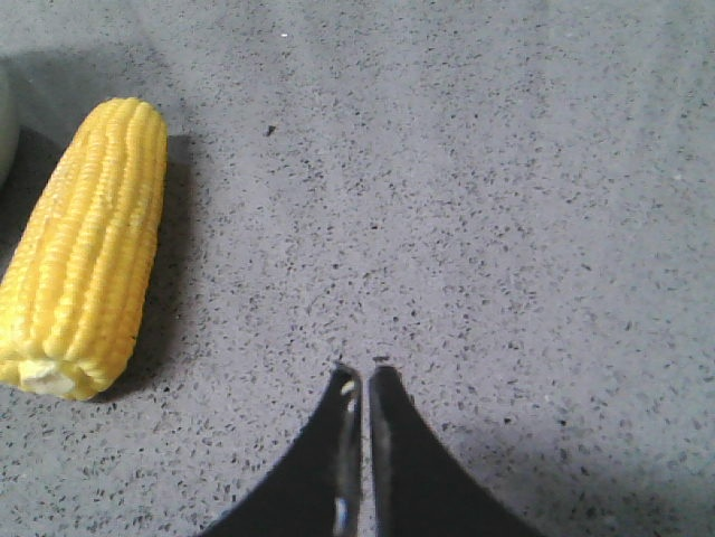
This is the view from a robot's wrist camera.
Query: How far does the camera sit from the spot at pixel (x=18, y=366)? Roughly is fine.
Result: 0.20 meters
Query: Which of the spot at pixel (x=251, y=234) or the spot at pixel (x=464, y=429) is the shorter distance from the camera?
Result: the spot at pixel (x=464, y=429)
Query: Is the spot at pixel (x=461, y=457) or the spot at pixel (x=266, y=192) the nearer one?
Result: the spot at pixel (x=461, y=457)
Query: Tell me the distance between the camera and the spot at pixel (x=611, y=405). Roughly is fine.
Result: 0.19 meters
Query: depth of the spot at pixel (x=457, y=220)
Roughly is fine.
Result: 0.25 meters
